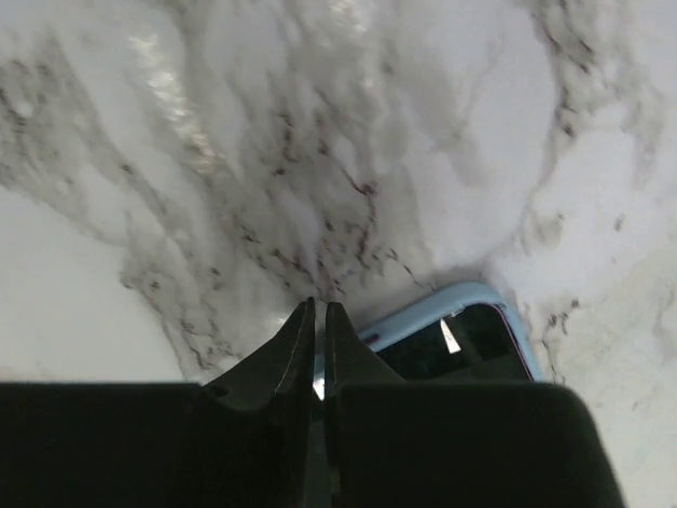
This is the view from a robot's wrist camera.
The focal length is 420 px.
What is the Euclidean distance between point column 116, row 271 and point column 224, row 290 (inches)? I'd say 1.4 inches.
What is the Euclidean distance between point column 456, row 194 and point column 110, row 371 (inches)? I'd say 5.5 inches.
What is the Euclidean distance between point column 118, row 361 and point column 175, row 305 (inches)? I'd say 1.3 inches.
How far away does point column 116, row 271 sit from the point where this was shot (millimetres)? Close to 141 millimetres.
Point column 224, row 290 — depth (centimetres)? Estimated at 14.6 centimetres.
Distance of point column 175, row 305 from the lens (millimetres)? I'd say 147 millimetres.
